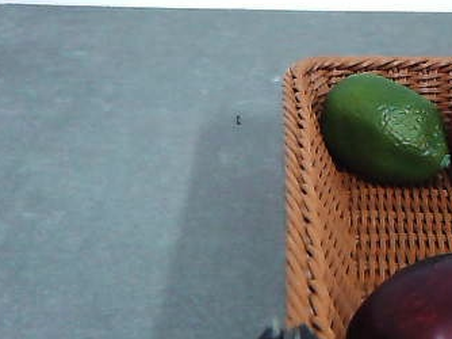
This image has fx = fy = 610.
Input: Based on the image, is the green lime-like fruit at [385, 133] less than 0.03 m across? Write 1 for yes and 0 for no.
Output: 0
Input: Direction in the image for moving the basket at [353, 231] to the green lime-like fruit at [385, 133]? Answer up or down.
Output: up
Input: In which horizontal direction must the basket at [353, 231] be translated to be centred in the frame?
Output: left
